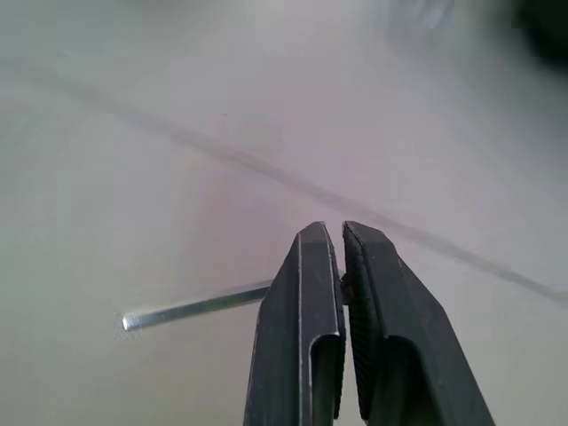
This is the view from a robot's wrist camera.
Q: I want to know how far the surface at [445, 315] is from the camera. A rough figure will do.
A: 6 cm
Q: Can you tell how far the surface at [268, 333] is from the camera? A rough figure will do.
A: 6 cm
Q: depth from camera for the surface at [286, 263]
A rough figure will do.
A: 8 cm
